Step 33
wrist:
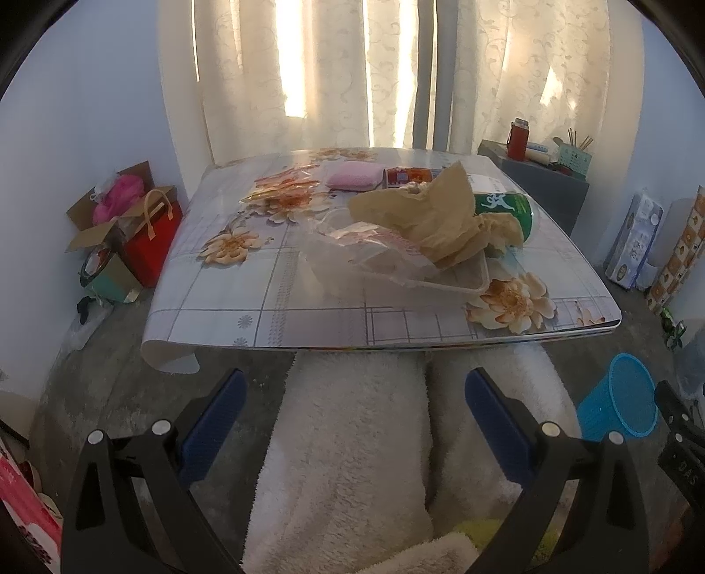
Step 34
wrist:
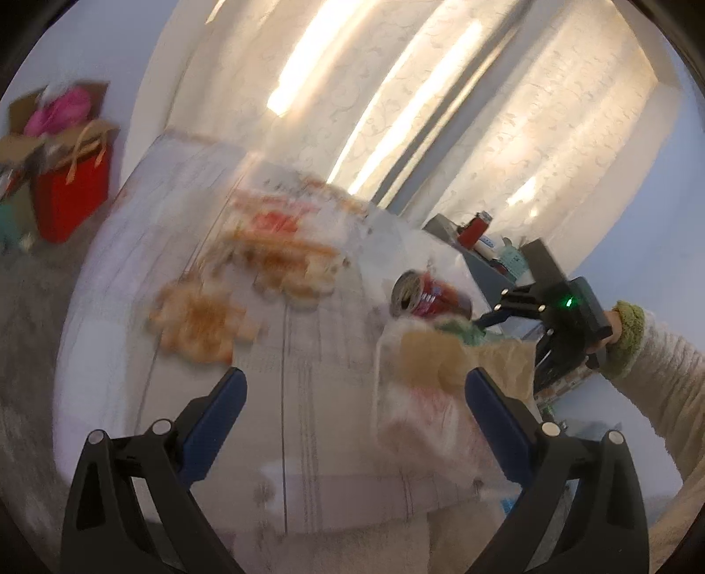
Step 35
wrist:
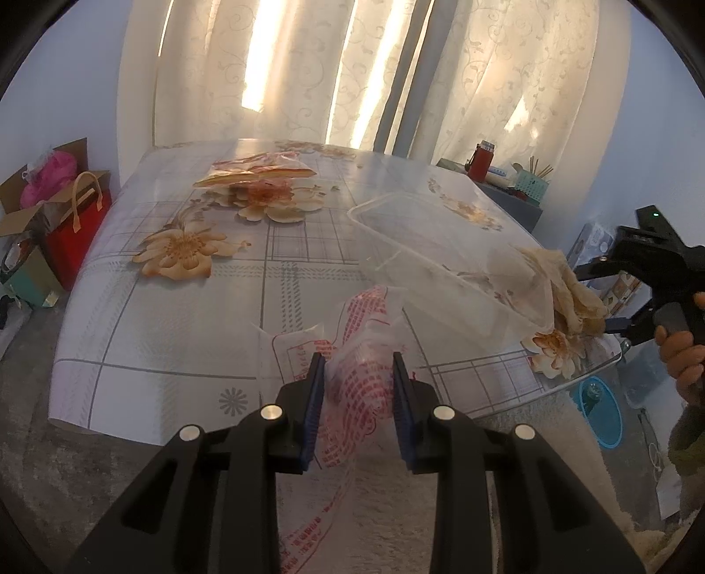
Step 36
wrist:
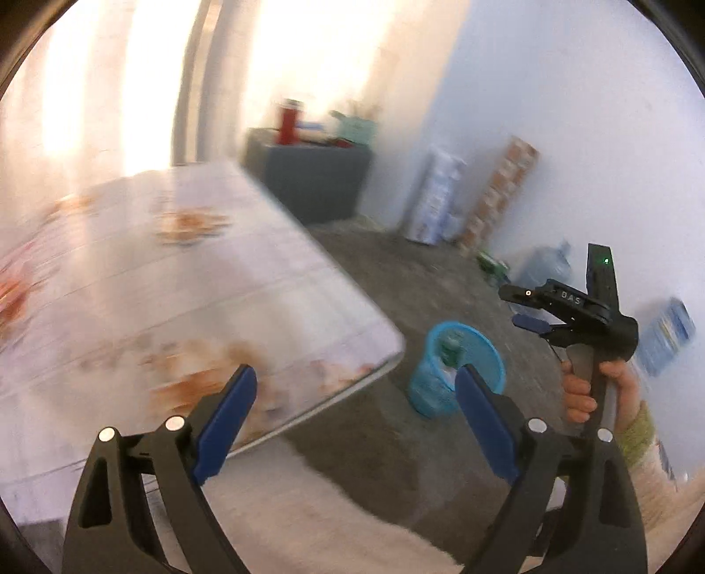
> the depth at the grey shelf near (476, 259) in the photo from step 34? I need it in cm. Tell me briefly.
Its depth is about 107.1 centimeters.
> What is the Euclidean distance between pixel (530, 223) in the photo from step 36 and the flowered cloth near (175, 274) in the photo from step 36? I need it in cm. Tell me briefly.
I'd say 155.5 centimeters.
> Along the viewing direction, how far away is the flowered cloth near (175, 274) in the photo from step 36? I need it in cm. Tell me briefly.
The flowered cloth near (175, 274) in the photo from step 36 sits about 25.1 centimeters away.
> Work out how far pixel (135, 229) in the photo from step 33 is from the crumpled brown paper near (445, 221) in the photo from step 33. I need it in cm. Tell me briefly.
That's roughly 106.9 centimeters.
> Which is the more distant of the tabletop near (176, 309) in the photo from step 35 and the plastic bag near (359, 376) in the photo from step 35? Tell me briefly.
The tabletop, it's more distant.
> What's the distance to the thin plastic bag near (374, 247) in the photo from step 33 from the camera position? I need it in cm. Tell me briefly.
Maybe 19.4 centimeters.
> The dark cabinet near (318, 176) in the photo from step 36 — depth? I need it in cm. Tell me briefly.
Roughly 103.3 centimeters.
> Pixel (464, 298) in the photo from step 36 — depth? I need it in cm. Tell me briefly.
That's 115.8 centimeters.
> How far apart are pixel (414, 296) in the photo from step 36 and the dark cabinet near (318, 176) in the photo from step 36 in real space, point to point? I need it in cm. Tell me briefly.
Roughly 62.9 centimeters in a straight line.
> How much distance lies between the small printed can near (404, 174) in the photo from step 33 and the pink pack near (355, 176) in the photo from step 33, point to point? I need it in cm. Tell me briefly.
They're about 11.1 centimeters apart.
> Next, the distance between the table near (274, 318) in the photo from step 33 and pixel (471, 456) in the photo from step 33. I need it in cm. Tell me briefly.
Roughly 19.9 centimeters.
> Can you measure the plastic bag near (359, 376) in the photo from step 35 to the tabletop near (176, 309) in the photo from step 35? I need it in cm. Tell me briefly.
About 11.5 centimeters, straight-line.
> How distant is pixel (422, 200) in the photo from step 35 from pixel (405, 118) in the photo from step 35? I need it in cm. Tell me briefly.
Just about 78.4 centimeters.
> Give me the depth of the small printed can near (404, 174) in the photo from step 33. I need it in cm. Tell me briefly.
I'd say 31.0 centimeters.
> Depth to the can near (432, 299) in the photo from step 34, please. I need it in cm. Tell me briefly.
Maybe 27.8 centimeters.
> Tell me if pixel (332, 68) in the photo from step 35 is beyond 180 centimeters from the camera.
no
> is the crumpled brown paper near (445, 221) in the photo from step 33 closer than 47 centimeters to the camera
yes
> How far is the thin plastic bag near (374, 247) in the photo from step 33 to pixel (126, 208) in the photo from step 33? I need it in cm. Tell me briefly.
~108.7 centimeters
